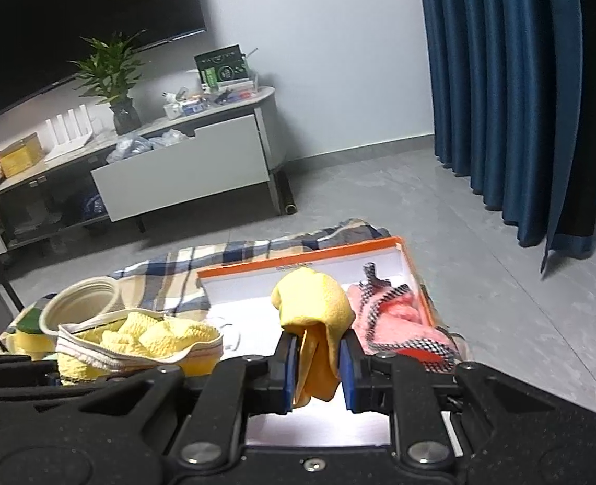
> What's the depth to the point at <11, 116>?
148.6 centimetres
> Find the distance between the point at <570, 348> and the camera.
69.7 centimetres
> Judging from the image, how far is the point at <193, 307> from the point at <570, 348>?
78.7 centimetres
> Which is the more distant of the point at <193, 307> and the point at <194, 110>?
the point at <194, 110>
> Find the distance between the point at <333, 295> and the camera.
13.7 centimetres
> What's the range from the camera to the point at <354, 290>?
38.2 centimetres
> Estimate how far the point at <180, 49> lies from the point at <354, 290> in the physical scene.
151.7 centimetres
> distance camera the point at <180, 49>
148.5 centimetres
